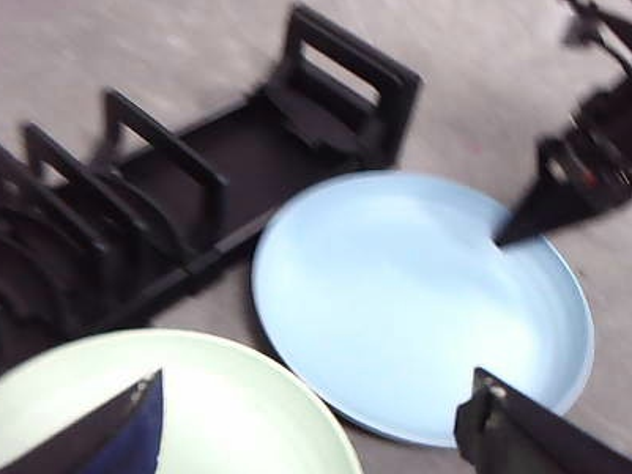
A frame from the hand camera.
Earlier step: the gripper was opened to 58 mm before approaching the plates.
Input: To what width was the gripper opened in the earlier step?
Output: 58 mm
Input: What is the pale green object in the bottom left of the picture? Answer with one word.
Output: Plate
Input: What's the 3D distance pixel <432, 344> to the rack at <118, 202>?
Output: Approximately 198mm.
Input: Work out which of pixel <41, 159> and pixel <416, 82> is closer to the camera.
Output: Closer: pixel <41, 159>
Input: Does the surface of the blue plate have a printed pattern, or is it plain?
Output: The blue plate is plain, with no printed pattern.
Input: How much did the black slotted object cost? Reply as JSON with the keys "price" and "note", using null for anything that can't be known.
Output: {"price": null, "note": "The price can't be told from the photo."}
